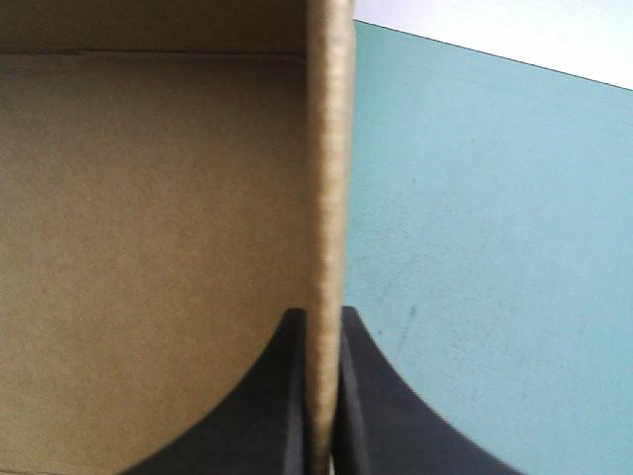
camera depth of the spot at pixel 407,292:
47 centimeters
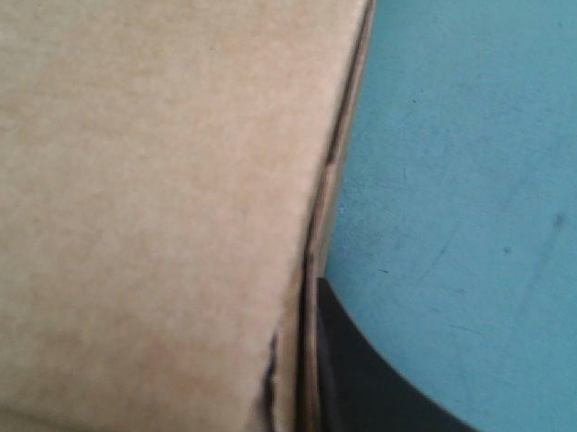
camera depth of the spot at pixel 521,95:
30 centimeters
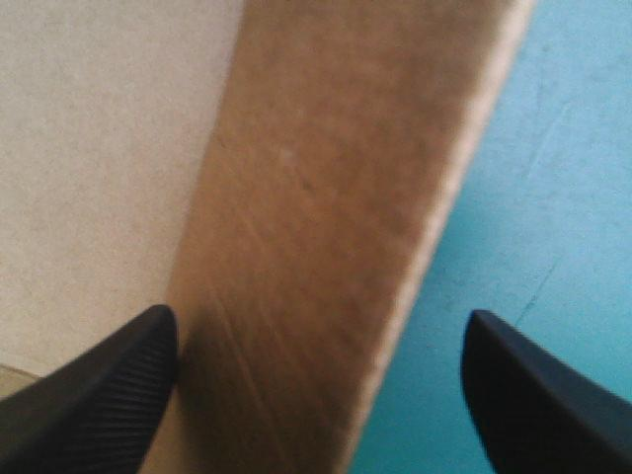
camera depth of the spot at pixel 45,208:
17 centimeters
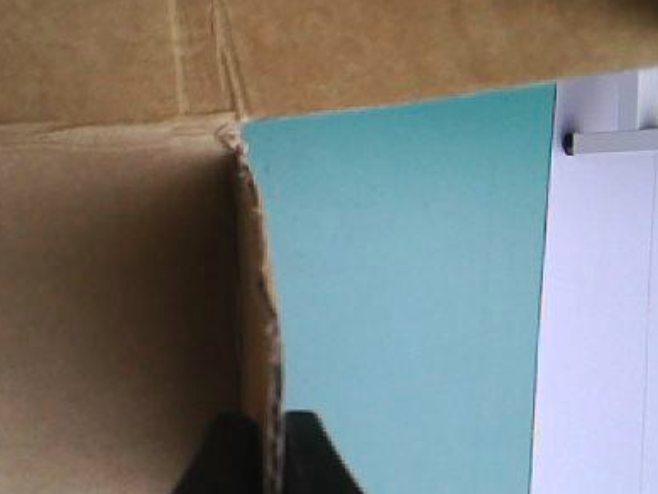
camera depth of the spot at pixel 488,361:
53 centimeters
